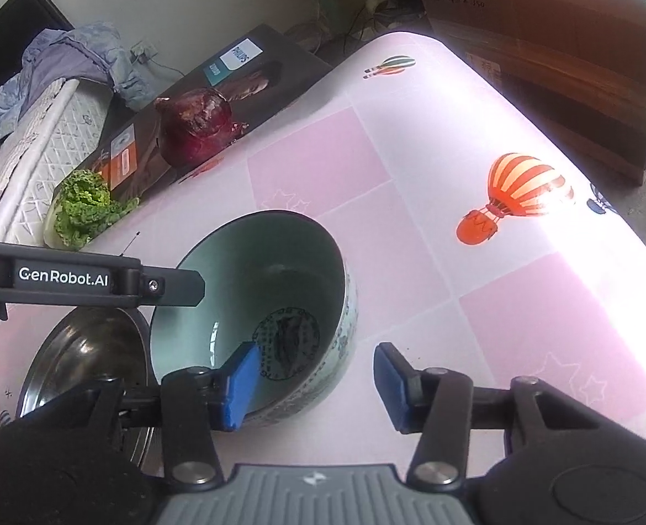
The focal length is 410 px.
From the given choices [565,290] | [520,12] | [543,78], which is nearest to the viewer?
[565,290]

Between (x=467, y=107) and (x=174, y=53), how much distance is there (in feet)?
5.168

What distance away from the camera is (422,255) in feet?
0.760

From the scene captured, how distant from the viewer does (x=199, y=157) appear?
43.9cm

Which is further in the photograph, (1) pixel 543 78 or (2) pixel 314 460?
(1) pixel 543 78

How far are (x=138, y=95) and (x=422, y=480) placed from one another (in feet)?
5.578

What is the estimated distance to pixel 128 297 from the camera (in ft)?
0.524

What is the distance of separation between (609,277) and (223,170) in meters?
0.311

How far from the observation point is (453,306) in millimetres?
208

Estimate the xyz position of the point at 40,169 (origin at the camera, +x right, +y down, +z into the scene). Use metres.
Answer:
(-0.701, -0.230, 0.837)

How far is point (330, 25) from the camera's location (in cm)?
133.6

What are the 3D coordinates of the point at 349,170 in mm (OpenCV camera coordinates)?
(19, -67, 294)

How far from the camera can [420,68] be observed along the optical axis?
0.346m

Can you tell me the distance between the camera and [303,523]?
0.154 feet

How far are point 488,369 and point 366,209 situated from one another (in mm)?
131

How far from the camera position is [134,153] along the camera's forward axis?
610 millimetres

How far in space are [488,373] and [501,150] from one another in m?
0.154

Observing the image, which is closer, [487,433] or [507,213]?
[487,433]

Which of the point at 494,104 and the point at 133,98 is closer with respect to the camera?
the point at 494,104

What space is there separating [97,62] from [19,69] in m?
0.514

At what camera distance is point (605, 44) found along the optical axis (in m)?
0.492

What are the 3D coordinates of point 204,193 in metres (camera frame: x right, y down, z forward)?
(-0.104, -0.061, 0.353)

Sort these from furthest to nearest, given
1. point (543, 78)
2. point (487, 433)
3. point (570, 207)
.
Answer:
point (543, 78), point (570, 207), point (487, 433)
